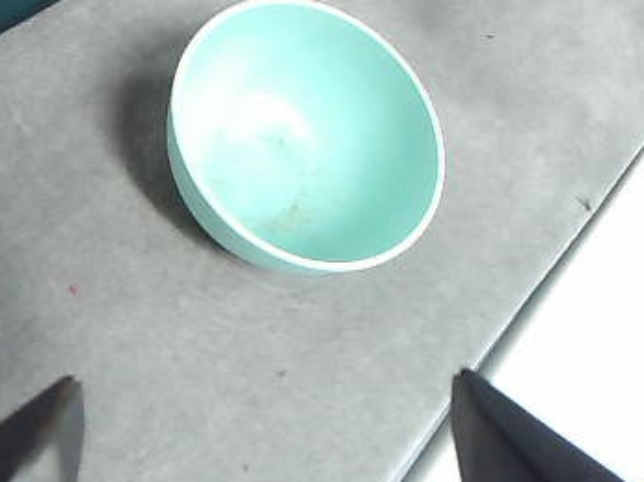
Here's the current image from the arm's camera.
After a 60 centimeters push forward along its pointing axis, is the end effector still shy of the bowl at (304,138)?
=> No
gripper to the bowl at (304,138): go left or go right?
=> Right
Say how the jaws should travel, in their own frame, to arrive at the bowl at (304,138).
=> 1.5 centimeters to the right / 4.5 centimeters down / 28.3 centimeters forward
